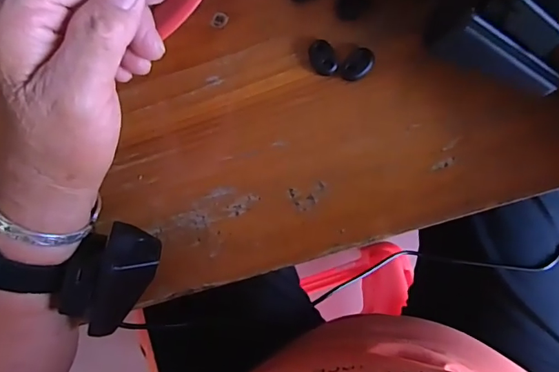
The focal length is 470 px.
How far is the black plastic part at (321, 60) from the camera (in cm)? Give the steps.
Edge pixels: (323, 39), (323, 76)
Actual span ≈ 2.2 cm
Span in pixels = 76 - 39 = 37 px
Depth = focal length · actual span / span in pixels = 470 · 2.2 / 37 = 27.9 cm
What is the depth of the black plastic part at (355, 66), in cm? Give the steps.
Edge pixels: (370, 50), (344, 79)
Actual span ≈ 2.4 cm
Span in pixels = √((370 - 344)² + (79 - 50)²) = 39 px
Depth = focal length · actual span / span in pixels = 470 · 2.4 / 39 = 28.9 cm
